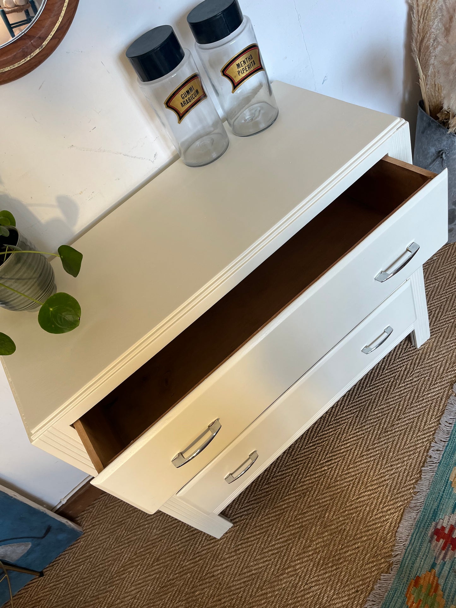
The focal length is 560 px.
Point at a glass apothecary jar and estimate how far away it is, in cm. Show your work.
Location: (178, 96)
Endpoints: (145, 33), (211, 162)
Apparent span = √((211 − 145)² + (162 − 33)²) = 145 px
Actual span ≈ 24.4 cm
Distance from the camera = focal length × actual span ÷ apparent span = 560 × 24.4 ÷ 145 = 94.2 cm
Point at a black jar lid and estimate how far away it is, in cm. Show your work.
Location: (155, 53)
Endpoints: (135, 70), (175, 36)
Apparent span = √((175 − 135)² + (70 − 36)²) = 52 px
Actual span ≈ 8.4 cm
Distance from the camera = focal length × actual span ÷ apparent span = 560 × 8.4 ÷ 52 = 90.5 cm
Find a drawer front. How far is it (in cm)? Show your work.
Location: (277, 355)
Endpoints: (121, 498), (445, 202)
Apparent span = √((445 − 121)² + (498 − 202)²) = 439 px
Actual span ≈ 67.7 cm
Distance from the camera = focal length × actual span ÷ apparent span = 560 × 67.7 ÷ 439 = 86.4 cm
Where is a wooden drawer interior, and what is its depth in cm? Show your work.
Location: (246, 310)
Endpoints: (85, 447), (414, 167)
Apparent span = √((414 − 85)² + (447 − 167)²) = 432 px
Actual span ≈ 79.1 cm
Distance from the camera = focal length × actual span ÷ apparent span = 560 × 79.1 ÷ 432 = 102.5 cm
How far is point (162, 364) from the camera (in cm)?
103.6
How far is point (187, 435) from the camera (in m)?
0.840
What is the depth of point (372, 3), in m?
1.186
